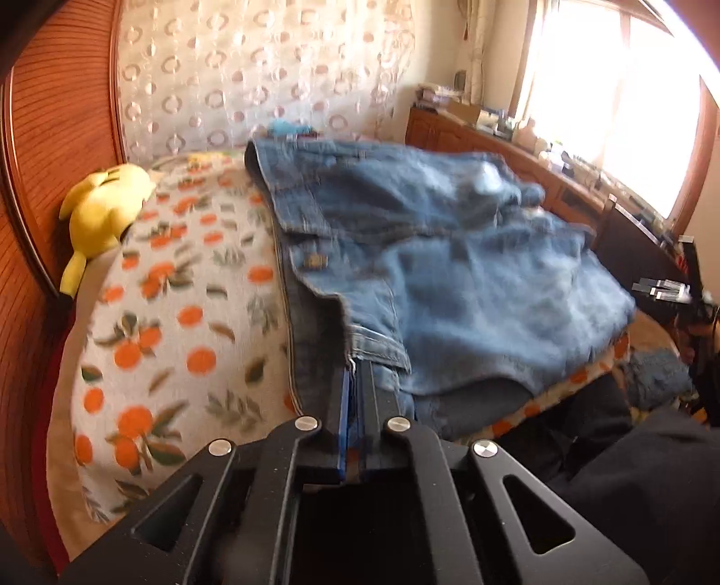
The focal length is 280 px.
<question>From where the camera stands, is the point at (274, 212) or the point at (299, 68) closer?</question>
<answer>the point at (274, 212)</answer>
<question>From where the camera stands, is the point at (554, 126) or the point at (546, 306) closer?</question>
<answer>the point at (546, 306)</answer>
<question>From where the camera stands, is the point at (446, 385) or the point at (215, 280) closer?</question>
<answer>the point at (446, 385)</answer>
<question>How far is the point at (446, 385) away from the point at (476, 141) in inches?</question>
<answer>~71.4 inches</answer>
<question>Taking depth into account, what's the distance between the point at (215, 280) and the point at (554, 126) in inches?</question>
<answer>~83.7 inches</answer>
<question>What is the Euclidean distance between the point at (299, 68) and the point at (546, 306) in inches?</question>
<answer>~81.4 inches</answer>
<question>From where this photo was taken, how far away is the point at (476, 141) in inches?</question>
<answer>~55.7 inches</answer>
